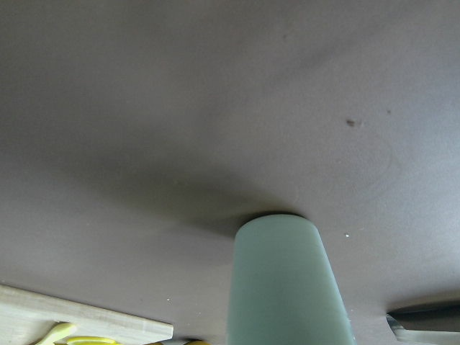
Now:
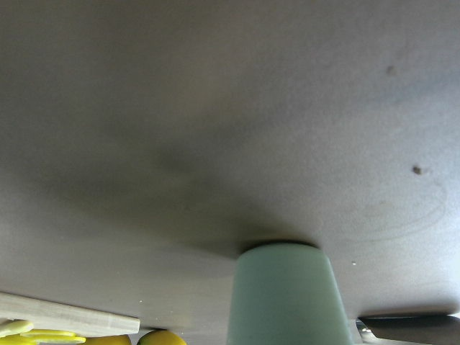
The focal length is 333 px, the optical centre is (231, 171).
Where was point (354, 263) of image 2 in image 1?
[347, 235]
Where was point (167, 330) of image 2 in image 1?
[202, 341]
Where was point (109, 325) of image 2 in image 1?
[143, 329]
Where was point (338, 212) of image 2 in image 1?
[306, 175]
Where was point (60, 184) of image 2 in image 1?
[78, 168]
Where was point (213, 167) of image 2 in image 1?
[187, 139]
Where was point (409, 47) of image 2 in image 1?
[290, 19]
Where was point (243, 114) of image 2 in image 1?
[194, 87]
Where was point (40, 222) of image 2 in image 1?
[69, 209]
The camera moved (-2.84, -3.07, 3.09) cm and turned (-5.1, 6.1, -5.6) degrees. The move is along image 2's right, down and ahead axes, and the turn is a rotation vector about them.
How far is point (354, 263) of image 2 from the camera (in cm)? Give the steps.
In image 1: (347, 235)
Lens distortion: small
Without the rotation = (347, 235) rotated by (5.1, -6.1, 5.6) degrees = (302, 212)
Disparity in x = 302 - 354 = -52 px
Pixels from centre = 302 - 231 = 71 px
Depth = (focal length · move right - pixels from centre · move ahead) / disparity = (333 · (-2.84) - 71 · 3.09) / (-52) = (-945.72 - 219.39) / (-52) = -1165.11 / (-52) = 22.4 cm
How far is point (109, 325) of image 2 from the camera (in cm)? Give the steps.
In image 1: (143, 329)
Lens distortion: small
Without the rotation = (143, 329) rotated by (5.1, -6.1, 5.6) degrees = (94, 288)
Disparity in y = 288 - 325 = -37 px
Pixels from centre = 288 - 171 = 117 px
Depth = (focal length · move down - pixels from centre · move ahead) / disparity = (333 · (-3.07) - 117 · 3.09) / (-37) = (-1022.31 - 361.53) / (-37) = -1383.84 / (-37) = 37.4 cm
